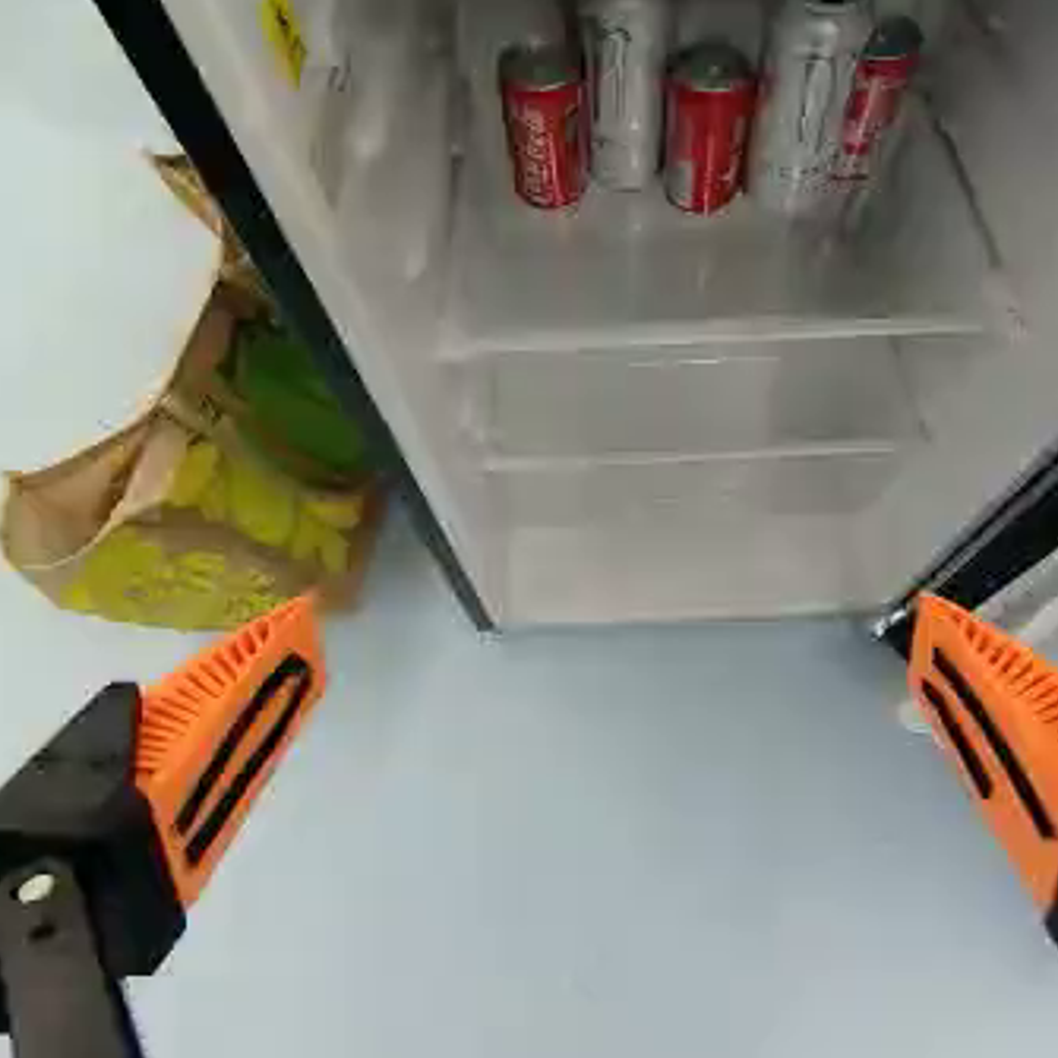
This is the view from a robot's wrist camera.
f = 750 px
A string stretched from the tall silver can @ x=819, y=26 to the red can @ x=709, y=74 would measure 0.07 meters.
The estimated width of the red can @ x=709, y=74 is 0.05 meters.
